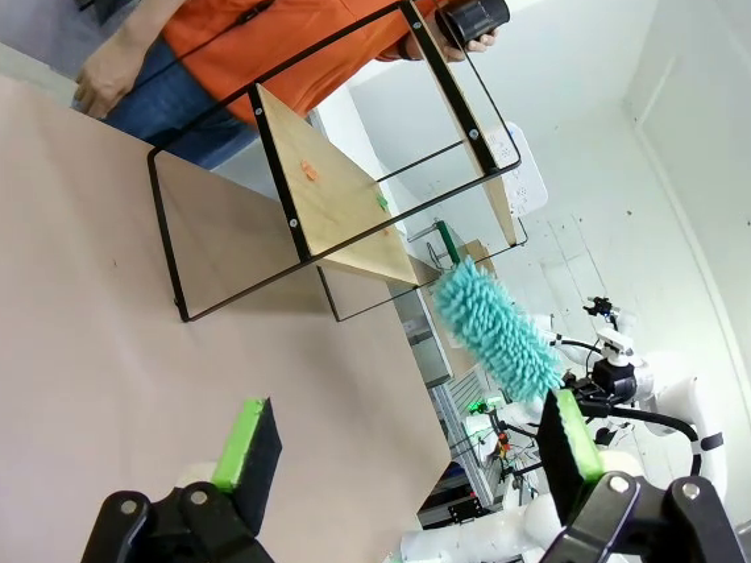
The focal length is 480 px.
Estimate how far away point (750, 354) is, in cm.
289.5
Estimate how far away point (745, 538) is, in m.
2.675
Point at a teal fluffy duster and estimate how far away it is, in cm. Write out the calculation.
Pixel: (474, 307)
Edges: (474, 353), (520, 315)
Size in the image = sqrt((520 - 474)^2 + (353 - 315)^2) = 60 px
Physical size ≈ 9.0 cm
Depth = focal length * physical size / size in the image = 480 * 9.0 / 60 = 72.0 cm
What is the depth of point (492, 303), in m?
0.666
